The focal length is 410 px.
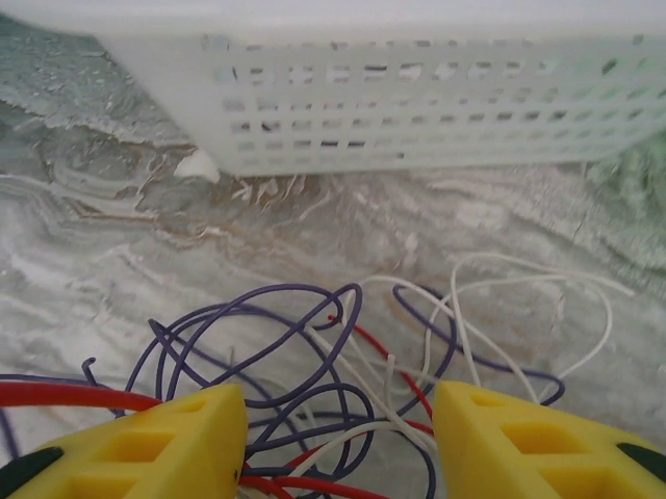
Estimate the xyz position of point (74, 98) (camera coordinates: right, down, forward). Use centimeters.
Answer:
(-13.4, -7.8, 20.7)

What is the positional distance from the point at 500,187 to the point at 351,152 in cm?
8.0

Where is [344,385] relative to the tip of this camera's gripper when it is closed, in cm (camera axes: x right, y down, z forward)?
(0.3, 1.4, 5.4)

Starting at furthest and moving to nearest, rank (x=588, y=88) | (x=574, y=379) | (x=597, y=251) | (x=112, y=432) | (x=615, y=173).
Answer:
1. (x=615, y=173)
2. (x=597, y=251)
3. (x=574, y=379)
4. (x=588, y=88)
5. (x=112, y=432)

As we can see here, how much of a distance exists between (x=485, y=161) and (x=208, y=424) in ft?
0.526

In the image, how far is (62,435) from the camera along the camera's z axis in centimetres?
13.6

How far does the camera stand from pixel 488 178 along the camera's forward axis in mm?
195

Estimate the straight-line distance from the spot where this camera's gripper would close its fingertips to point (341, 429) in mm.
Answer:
55

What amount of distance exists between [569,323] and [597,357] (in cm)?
1.5

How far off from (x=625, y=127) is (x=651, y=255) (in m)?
0.060

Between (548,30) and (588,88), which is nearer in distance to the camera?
(548,30)

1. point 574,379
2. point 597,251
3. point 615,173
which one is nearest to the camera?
point 574,379

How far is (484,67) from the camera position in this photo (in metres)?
0.115

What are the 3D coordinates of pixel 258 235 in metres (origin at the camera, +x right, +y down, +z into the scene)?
(-0.033, -0.006, 0.175)

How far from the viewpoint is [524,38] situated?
0.279 feet

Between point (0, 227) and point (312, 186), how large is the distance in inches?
5.31

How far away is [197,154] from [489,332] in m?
0.153

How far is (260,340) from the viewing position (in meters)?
0.154

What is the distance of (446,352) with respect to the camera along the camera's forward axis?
155mm

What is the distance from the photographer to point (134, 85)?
0.699ft

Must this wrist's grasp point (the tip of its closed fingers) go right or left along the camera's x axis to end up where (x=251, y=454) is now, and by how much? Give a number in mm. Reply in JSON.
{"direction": "left", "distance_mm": 29}

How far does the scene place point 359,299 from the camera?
16.4 centimetres

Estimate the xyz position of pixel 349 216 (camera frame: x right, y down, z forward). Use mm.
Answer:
(7, -15, 182)

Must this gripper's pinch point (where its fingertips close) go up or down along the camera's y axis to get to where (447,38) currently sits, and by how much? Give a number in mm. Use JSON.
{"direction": "up", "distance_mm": 79}

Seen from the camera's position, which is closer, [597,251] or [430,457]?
[430,457]

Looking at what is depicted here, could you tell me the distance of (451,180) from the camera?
194 mm

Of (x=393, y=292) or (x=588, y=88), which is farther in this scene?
(x=393, y=292)
